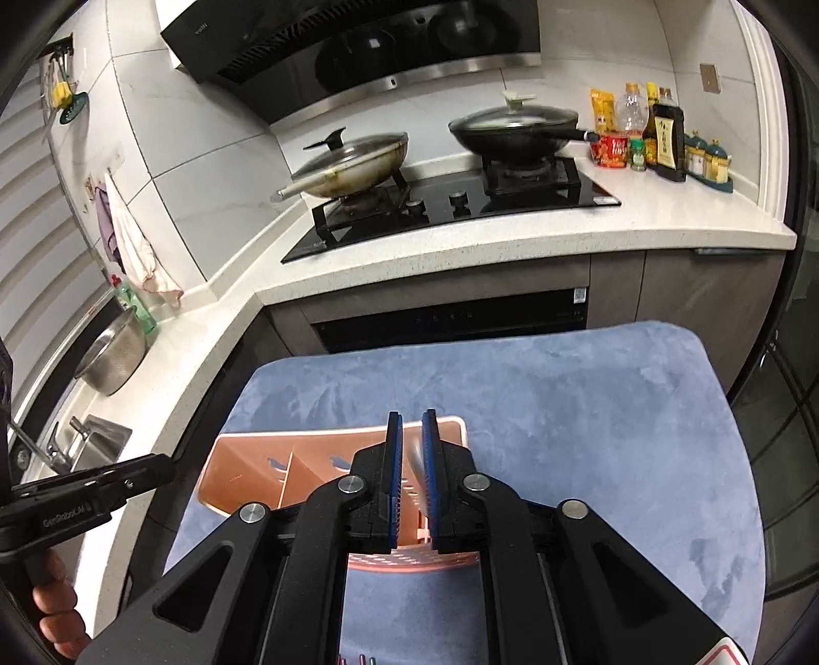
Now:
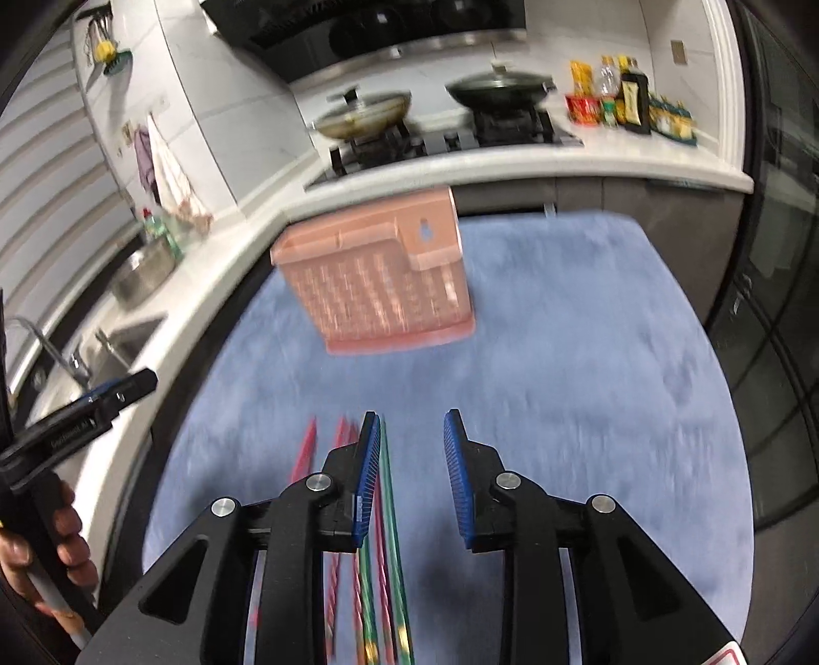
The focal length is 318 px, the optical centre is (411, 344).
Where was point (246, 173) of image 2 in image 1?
[217, 238]
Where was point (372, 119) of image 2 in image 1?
[360, 172]
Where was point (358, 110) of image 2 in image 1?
[343, 161]
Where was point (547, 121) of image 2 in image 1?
[573, 170]
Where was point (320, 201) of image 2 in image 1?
[299, 283]
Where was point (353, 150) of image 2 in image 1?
[340, 207]
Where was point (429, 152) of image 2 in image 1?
[431, 220]
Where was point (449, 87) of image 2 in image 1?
[453, 127]
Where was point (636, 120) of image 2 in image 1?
[670, 164]
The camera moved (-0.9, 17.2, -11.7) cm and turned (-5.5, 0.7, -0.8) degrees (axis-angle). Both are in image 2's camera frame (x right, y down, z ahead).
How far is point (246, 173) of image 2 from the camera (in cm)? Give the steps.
Match in image 1: (217, 238)
Lens distortion: too large to triangulate
Estimated depth ~ 75.3 cm
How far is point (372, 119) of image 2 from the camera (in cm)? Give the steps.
Match in image 1: (360, 172)
Lens distortion: too large to triangulate
Estimated depth ~ 71.1 cm
